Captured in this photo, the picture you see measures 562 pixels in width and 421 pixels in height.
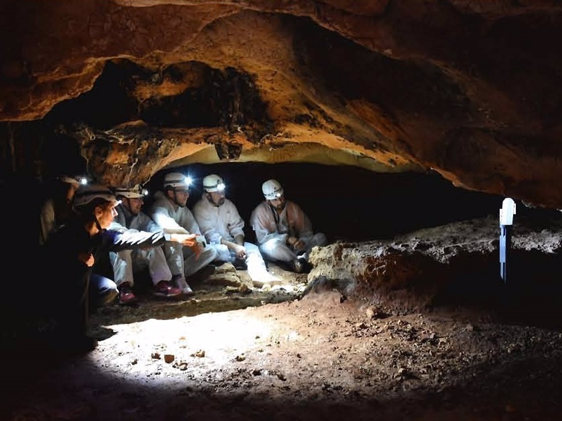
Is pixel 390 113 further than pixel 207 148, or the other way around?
pixel 207 148

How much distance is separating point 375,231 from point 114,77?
7.32 m

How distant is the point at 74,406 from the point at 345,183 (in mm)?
9820

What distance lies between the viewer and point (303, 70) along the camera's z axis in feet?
14.2

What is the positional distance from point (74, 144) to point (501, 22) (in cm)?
588

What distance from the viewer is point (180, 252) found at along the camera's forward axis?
812 centimetres

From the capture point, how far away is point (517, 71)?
3206 millimetres

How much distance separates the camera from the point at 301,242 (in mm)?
10141

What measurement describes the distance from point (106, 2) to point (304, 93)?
2080 mm

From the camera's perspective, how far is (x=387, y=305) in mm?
5585

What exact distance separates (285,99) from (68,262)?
9.76ft

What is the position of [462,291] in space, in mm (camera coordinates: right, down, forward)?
(2035, 906, 5396)

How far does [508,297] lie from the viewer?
519cm

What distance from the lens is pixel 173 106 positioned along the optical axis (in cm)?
594

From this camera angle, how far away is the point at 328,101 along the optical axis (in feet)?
14.5

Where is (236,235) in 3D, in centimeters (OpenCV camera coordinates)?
(-95, 54, 1006)

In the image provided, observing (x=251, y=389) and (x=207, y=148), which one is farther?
(x=207, y=148)

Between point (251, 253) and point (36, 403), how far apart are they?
6272mm

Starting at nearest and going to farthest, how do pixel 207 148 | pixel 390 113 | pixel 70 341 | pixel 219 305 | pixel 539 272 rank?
pixel 390 113, pixel 70 341, pixel 539 272, pixel 219 305, pixel 207 148

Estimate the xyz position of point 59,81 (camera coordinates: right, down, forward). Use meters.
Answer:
(-1.80, -1.05, 3.81)

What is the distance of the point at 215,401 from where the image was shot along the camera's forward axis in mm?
3324

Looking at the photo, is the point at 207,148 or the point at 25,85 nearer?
the point at 25,85

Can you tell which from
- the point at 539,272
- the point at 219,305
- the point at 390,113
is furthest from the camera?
the point at 219,305
